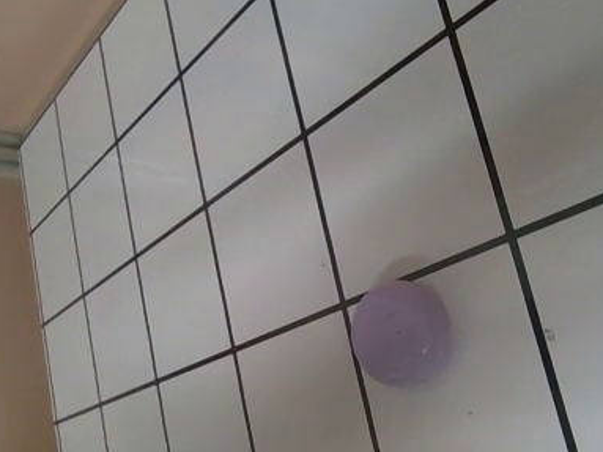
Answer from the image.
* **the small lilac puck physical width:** 2 in
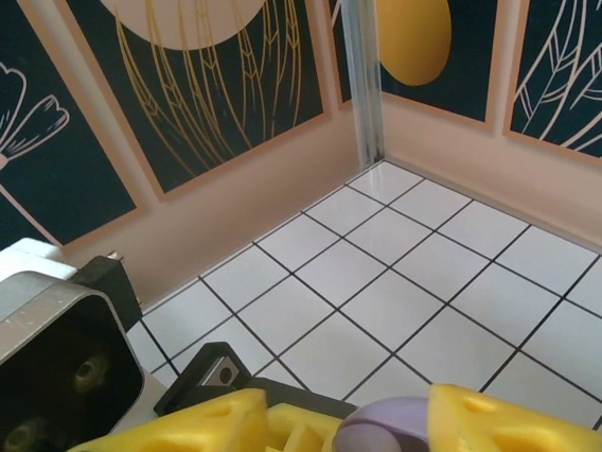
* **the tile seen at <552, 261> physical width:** 4 in
